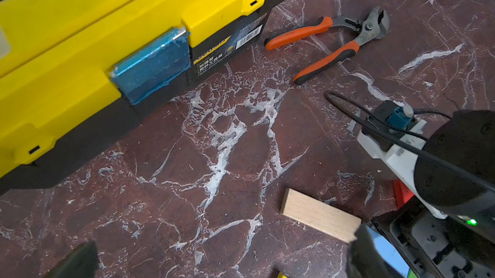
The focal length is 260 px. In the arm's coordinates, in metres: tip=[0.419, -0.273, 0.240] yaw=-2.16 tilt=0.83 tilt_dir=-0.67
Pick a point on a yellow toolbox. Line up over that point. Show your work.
Yellow toolbox: pixel (52, 18)
Going straight down, the gripper lands at: (203, 222)
Offset right in the picture ≈ -0.106 m
Offset up in the picture ≈ 0.123 m
Picture right, in the arm's axes = (cos(yaw), sin(yaw)) = (cos(-2.16), sin(-2.16)) = (-0.556, -0.831)
Picture up, in the arm's axes = (-sin(yaw), cos(yaw)) = (0.831, -0.556)
Move = offset right × picture right + offset up × picture up = -0.106 × (-0.556, -0.831) + 0.123 × (0.831, -0.556) = (0.161, 0.020) m
New position = tip + move = (0.419, -0.273) + (0.161, 0.020) = (0.580, -0.253) m
Length of the move = √(0.161² + 0.020²) = 0.162 m
Lined up before the move (within 0.02 m)? 0.162 ≥ 0.02, so no
